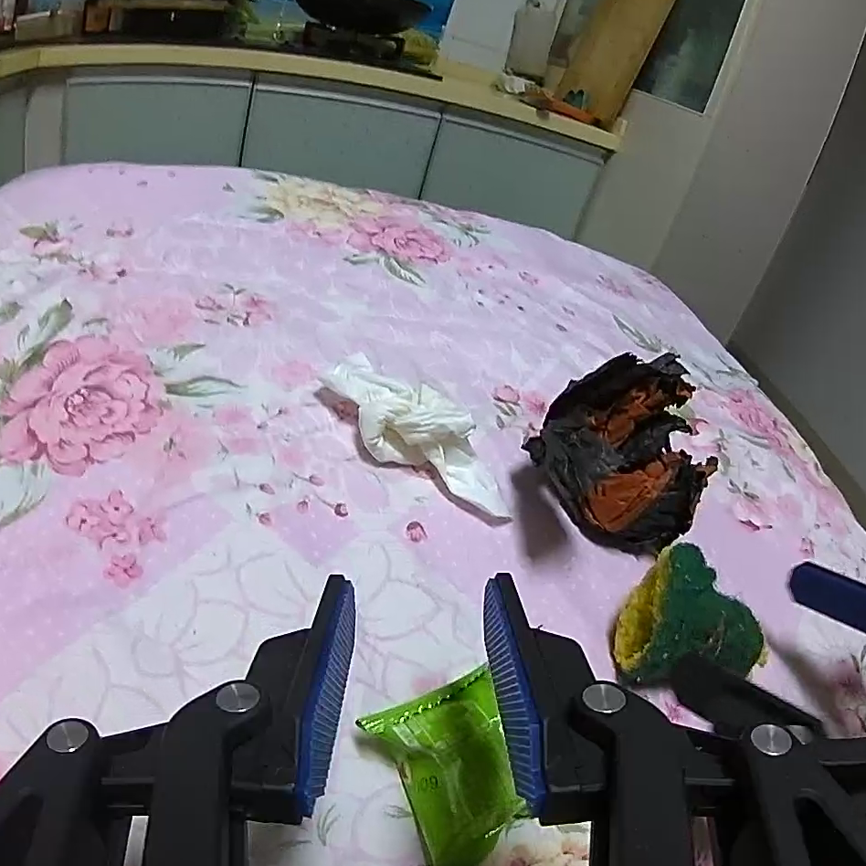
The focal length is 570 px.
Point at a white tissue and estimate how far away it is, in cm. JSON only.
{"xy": [406, 424], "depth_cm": 21.9}
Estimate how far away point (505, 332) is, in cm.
33.3
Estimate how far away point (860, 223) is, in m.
1.543
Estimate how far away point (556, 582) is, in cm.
20.5
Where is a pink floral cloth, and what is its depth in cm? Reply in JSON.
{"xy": [66, 469], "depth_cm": 17.9}
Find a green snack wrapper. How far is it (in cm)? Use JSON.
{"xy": [447, 742], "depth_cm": 13.4}
